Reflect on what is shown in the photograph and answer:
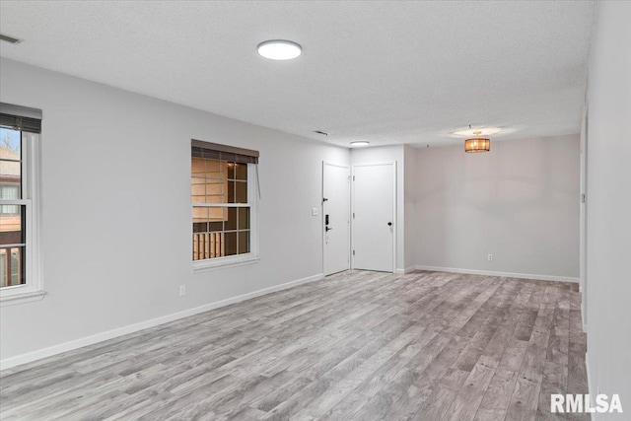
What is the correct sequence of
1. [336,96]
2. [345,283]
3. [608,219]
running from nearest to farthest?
[608,219] < [336,96] < [345,283]

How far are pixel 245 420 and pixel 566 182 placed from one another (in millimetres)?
6611

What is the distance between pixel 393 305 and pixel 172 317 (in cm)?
278

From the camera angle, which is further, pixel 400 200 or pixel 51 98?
pixel 400 200

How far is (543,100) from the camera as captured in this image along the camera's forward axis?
4383 mm

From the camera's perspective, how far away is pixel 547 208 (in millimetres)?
6844

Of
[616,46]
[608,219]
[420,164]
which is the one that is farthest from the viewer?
[420,164]

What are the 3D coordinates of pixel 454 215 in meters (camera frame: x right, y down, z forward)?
(2.74, 0.10, 7.72)

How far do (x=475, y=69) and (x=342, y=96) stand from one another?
1378 mm

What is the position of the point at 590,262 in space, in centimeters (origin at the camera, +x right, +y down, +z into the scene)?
(199, 38, 283)

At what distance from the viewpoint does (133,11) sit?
2410mm

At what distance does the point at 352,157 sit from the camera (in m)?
8.10

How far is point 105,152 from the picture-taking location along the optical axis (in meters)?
3.87

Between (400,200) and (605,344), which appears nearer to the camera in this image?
(605,344)

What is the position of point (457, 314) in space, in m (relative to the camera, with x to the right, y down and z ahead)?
(1.73, 1.25, 4.73)

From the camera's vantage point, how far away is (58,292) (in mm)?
3488

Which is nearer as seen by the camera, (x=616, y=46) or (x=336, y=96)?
(x=616, y=46)

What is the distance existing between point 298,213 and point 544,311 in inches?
148

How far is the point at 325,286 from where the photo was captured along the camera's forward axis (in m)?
6.45

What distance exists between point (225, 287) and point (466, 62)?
12.7 feet

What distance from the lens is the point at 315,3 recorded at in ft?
7.54

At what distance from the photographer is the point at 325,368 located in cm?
317

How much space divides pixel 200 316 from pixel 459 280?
4528mm
